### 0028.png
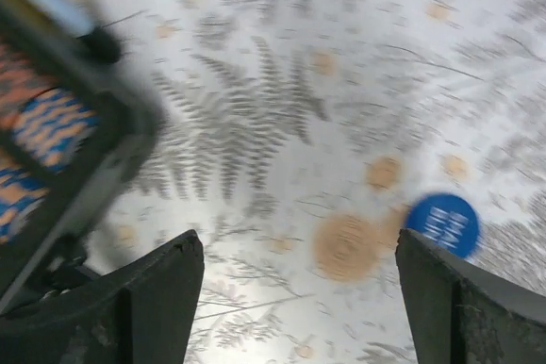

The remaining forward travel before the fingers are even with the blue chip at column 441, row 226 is 2.7 in.
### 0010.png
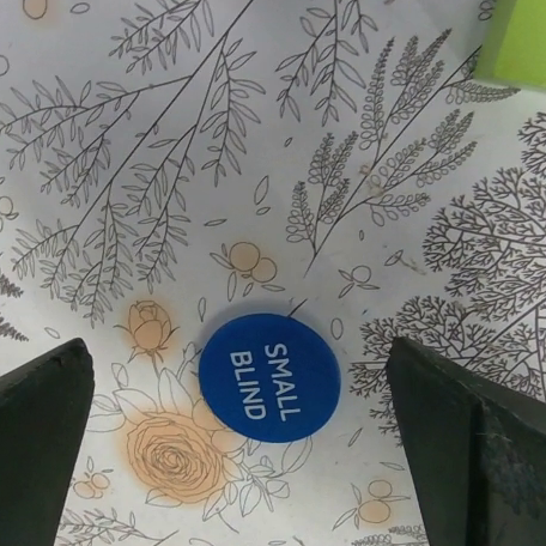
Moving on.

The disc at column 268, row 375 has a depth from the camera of 6.8 in.
